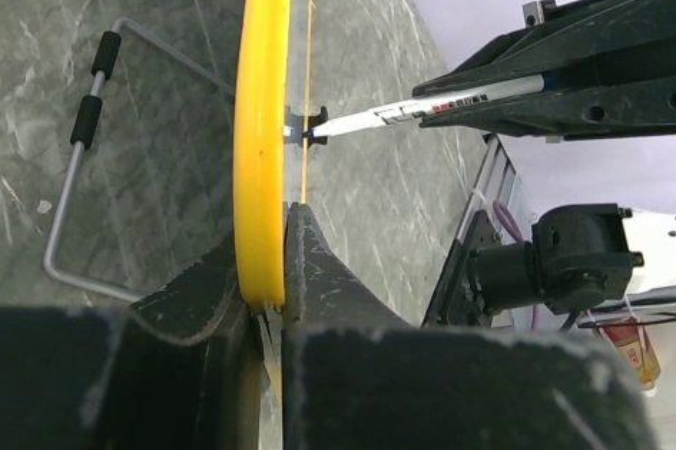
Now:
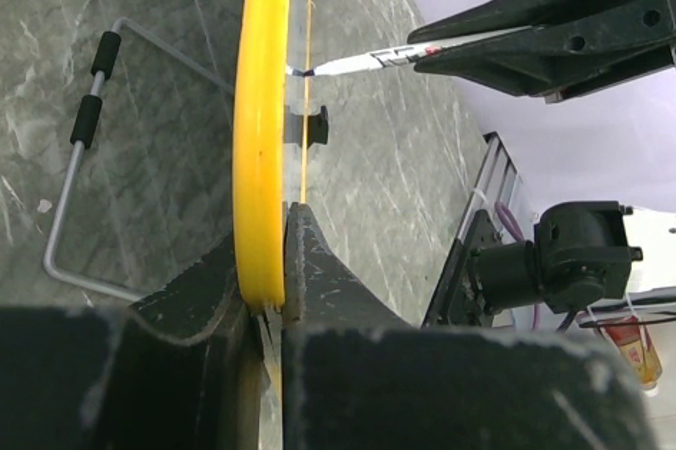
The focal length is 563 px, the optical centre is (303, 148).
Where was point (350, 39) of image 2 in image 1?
[349, 39]
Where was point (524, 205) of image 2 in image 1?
[524, 206]
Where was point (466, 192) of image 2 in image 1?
[465, 193]
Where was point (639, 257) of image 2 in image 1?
[640, 262]
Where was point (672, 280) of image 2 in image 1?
[671, 280]
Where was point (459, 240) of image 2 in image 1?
[458, 240]
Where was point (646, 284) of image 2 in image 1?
[645, 286]
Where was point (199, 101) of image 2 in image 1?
[199, 101]
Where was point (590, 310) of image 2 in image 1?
[589, 311]
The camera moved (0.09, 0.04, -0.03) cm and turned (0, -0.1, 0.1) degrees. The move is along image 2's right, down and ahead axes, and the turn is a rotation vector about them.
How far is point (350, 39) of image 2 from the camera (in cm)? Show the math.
Match in image 1: (349, 39)
Lens distortion: small
Corrected for the turn = (349, 39) rotated by (0, 0.1, -0.1) degrees = (350, 39)
Disparity in x = 350 - 350 = 0 px, too small to triangulate
Estimated depth ≈ 54.9 cm
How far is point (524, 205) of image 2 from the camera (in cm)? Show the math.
Match in image 1: (524, 206)
Lens distortion: small
Corrected for the turn = (524, 206) rotated by (0, 0.1, -0.1) degrees = (525, 206)
Disparity in x = 525 - 524 = 1 px, too small to triangulate
Estimated depth ≈ 79.8 cm
